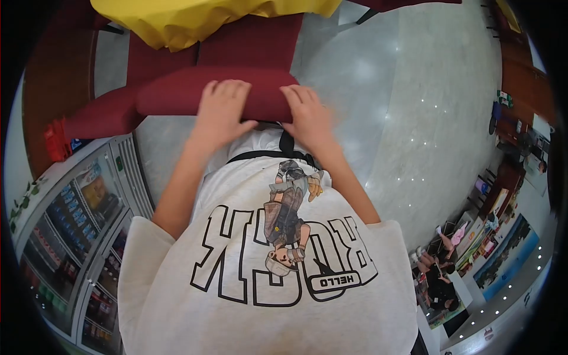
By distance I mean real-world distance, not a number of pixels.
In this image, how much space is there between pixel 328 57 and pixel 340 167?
3.842 ft

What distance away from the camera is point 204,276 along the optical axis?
5.38 inches

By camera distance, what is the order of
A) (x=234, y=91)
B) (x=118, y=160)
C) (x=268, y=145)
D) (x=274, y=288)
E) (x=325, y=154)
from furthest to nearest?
(x=118, y=160)
(x=268, y=145)
(x=325, y=154)
(x=234, y=91)
(x=274, y=288)

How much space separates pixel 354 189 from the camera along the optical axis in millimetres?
351

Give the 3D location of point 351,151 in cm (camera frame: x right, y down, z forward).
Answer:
(60.9, -20.6, 158.4)

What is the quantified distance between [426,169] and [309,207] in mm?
2505

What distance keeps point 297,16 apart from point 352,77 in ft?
2.543

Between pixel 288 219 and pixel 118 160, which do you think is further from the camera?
pixel 118 160

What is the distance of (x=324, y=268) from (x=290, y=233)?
5.9cm

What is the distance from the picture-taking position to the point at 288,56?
71.8 centimetres

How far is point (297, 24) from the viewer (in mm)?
623

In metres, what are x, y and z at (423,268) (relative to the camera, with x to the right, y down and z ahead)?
(2.911, 1.973, 2.615)

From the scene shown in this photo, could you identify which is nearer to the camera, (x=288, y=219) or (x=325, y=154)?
(x=288, y=219)

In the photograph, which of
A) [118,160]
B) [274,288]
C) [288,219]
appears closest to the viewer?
[274,288]

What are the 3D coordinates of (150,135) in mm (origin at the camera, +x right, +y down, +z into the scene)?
(-1170, -340, 1239)

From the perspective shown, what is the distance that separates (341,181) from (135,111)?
50.1 centimetres

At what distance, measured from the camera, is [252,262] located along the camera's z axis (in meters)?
0.165

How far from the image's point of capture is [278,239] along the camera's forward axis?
0.199m

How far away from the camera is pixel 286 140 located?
1.259ft

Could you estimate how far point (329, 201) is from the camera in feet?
0.966

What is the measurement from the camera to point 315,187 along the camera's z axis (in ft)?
0.887

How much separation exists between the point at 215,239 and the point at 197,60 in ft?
2.953
